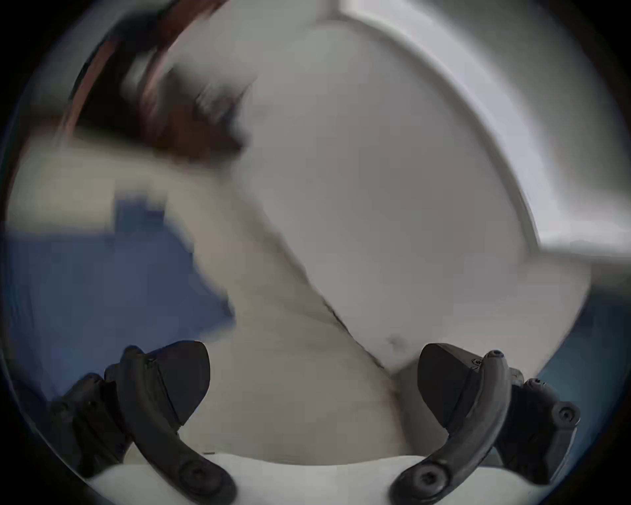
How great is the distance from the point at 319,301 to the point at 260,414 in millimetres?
944

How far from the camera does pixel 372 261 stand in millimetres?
1307

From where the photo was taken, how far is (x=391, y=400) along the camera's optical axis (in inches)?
37.06

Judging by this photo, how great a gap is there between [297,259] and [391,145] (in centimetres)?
112.5

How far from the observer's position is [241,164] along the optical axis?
1.424 m

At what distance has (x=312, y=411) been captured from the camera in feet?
1.621

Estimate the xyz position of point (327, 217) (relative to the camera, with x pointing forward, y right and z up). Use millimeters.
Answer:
(1337, 89, 249)

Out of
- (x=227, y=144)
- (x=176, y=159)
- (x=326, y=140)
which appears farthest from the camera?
(x=326, y=140)

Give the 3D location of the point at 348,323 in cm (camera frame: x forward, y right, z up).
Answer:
(138.4, 25.6, -55.5)

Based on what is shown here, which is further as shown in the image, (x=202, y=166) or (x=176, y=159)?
(x=202, y=166)

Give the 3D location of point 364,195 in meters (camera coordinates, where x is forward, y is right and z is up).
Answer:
(1.267, 0.350, 0.408)

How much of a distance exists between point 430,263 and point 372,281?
1.529 ft

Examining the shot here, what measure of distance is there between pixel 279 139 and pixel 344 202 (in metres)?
0.749

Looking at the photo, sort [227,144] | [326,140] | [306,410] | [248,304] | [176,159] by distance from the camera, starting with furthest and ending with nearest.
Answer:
[326,140]
[227,144]
[176,159]
[248,304]
[306,410]

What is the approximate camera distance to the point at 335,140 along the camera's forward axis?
1.256m

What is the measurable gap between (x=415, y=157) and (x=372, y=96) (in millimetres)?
627

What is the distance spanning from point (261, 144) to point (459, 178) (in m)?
1.618

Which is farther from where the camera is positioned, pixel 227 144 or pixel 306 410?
pixel 227 144

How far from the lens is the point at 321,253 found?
4.504ft

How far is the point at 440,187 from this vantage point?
1.149 metres

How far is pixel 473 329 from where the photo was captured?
1.173 meters

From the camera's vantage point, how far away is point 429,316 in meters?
1.257

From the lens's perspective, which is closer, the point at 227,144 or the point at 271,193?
the point at 227,144
